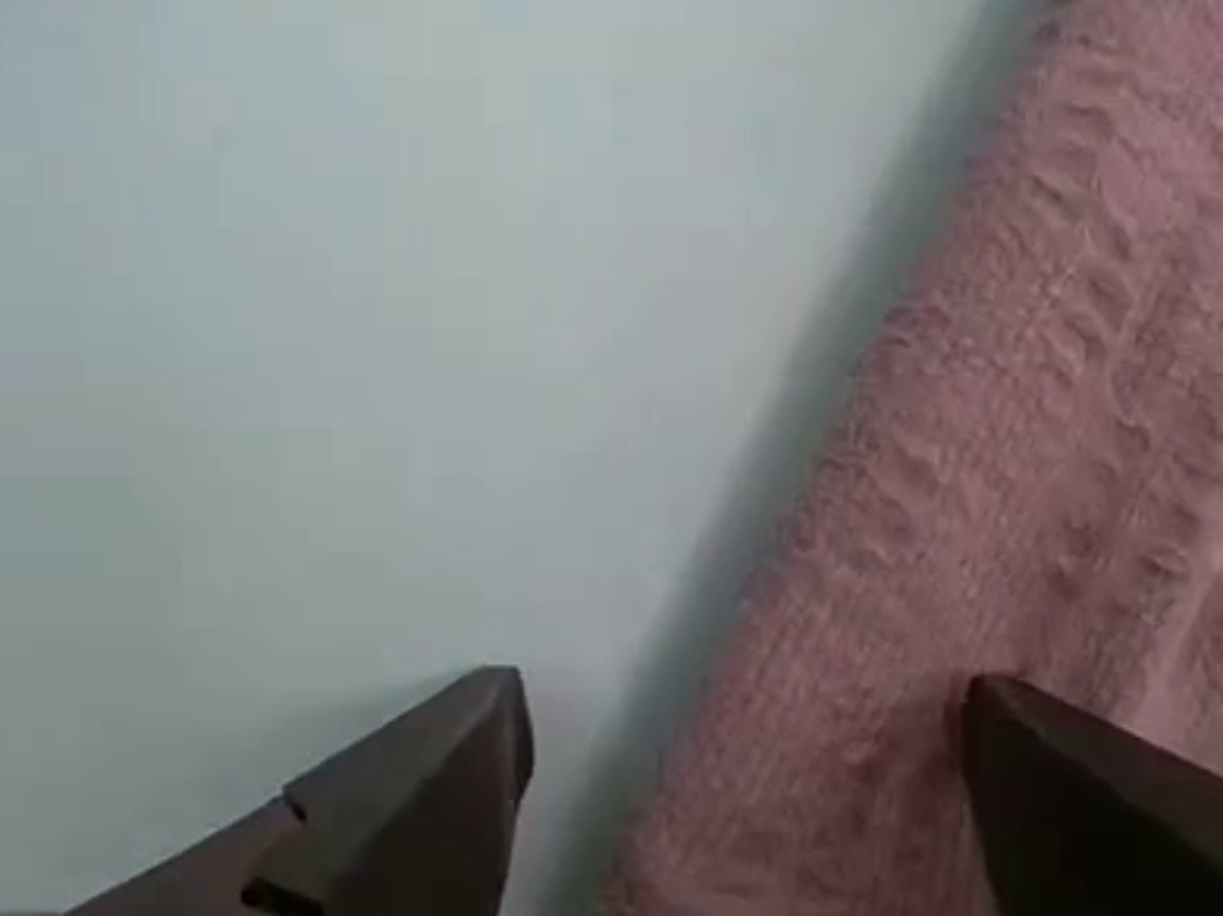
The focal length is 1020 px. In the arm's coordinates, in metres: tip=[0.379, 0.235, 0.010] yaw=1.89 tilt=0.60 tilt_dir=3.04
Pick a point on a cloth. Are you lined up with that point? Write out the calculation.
Cloth: at (1221, 487)
Spot straight below the gripper: (734, 716)
Offset right in the picture ≈ 0.058 m
Offset up in the picture ≈ 0.027 m
Picture right, in the arm's axes = (cos(yaw), sin(yaw)) = (cos(1.89), sin(1.89)) = (-0.314, 0.949)
Picture up, in the arm's axes = (-sin(yaw), cos(yaw)) = (-0.949, -0.314)
Move = offset right × picture right + offset up × picture up = 0.058 × (-0.314, 0.949) + 0.027 × (-0.949, -0.314) = (-0.044, 0.047) m
Goal = tip + move = (0.379, 0.235) + (-0.044, 0.047) = (0.335, 0.282) m
Distance to move = √((-0.044)² + 0.047²) = 0.064 m
Lined up (within 0.02 m)? 0.064 ≥ 0.02, so no
